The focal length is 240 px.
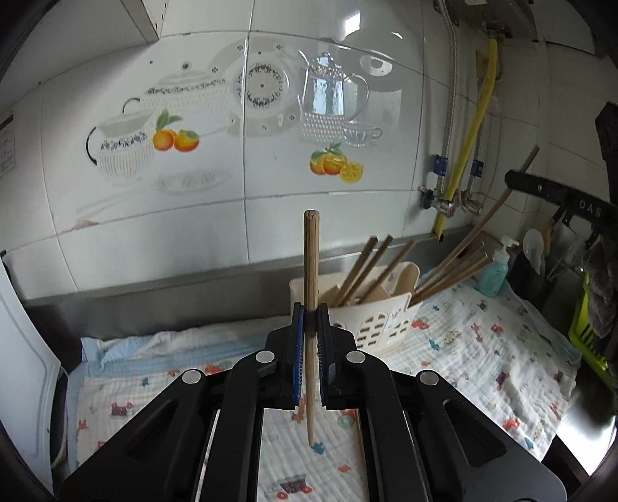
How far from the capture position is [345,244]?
449 mm

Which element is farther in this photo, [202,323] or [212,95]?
[202,323]

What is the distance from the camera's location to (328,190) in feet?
1.248

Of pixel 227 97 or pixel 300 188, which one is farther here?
pixel 300 188

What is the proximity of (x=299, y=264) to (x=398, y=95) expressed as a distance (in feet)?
1.159

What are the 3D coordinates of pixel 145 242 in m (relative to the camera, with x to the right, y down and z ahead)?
(-0.245, -0.011, 0.290)

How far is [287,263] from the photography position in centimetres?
39.1

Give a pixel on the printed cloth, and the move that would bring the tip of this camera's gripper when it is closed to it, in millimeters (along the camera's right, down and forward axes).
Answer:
(483, 348), offset (340, 160, 222)

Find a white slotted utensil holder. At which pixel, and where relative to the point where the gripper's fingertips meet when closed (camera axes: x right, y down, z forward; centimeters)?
[382, 321], offset (9.5, 6.0, 16.9)

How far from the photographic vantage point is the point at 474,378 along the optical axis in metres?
0.296

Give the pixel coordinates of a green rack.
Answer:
[587, 332]

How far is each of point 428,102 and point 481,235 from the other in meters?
0.434

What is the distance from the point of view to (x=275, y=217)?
0.364 m

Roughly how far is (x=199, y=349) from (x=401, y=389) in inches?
14.18

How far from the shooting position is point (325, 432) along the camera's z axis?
9.54 inches

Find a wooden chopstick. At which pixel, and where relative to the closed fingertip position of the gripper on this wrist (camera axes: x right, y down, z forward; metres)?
(310,263), offset (-0.001, -0.029, -0.020)

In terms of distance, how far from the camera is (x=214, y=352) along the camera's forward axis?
1.110 ft

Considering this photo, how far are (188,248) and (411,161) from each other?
1.414 feet

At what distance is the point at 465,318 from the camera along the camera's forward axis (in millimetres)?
427

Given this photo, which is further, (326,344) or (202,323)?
(202,323)

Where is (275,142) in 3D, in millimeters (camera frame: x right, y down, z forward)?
(-51, -151, 309)
